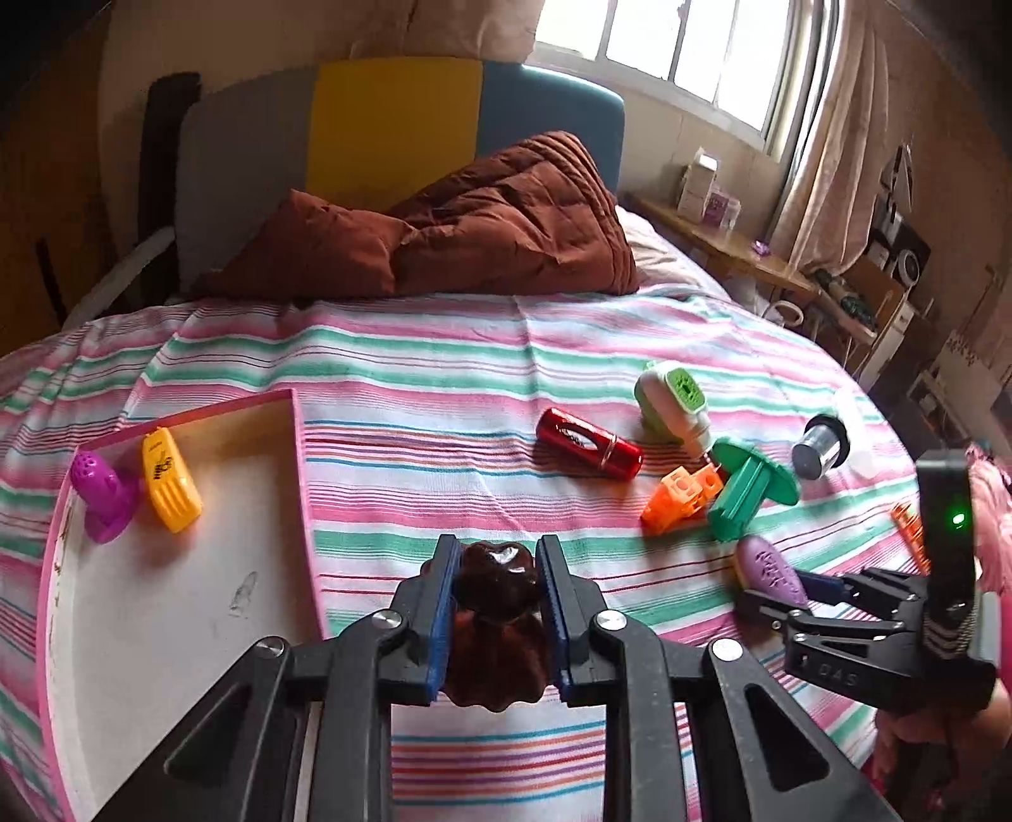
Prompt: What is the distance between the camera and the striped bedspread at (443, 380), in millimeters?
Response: 285 millimeters

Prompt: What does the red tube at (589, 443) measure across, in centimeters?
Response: 2.5 centimeters

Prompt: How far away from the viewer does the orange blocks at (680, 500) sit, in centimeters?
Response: 19.7 centimeters

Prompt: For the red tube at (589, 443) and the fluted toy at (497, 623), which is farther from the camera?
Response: The red tube

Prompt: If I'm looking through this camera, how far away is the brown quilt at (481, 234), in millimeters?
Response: 350 millimeters

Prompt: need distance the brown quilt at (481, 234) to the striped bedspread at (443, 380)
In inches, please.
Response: 6.9 inches

